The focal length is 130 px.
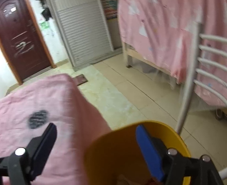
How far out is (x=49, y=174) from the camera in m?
0.125

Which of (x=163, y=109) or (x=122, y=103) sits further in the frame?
(x=122, y=103)

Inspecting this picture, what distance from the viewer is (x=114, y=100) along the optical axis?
53.49 inches

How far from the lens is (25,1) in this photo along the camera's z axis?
156.6cm

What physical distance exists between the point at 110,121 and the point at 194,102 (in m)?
0.779

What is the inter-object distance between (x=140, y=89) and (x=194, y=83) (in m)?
1.075

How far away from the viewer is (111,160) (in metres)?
0.340

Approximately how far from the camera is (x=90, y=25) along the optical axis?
1.811 m

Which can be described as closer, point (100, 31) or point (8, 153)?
point (8, 153)

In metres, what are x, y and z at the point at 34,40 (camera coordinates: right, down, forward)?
(-1.518, -1.045, 2.032)

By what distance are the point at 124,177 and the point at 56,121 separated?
0.319 metres

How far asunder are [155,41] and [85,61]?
1283 mm

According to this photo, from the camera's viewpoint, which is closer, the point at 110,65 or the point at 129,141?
the point at 129,141

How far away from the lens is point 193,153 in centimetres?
75.1

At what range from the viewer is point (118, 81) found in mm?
1630

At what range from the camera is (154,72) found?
1.537 m

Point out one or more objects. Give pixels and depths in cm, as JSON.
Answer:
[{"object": "white chair", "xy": [191, 70], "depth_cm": 34.3}, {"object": "yellow bin", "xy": [94, 150], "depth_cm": 27.3}]

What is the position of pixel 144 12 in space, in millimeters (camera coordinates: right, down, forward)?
(335, -783, 1071)
